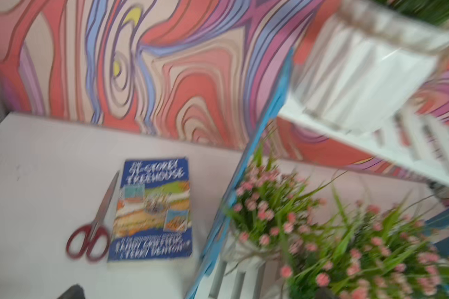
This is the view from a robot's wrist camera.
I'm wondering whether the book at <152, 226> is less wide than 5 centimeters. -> No.
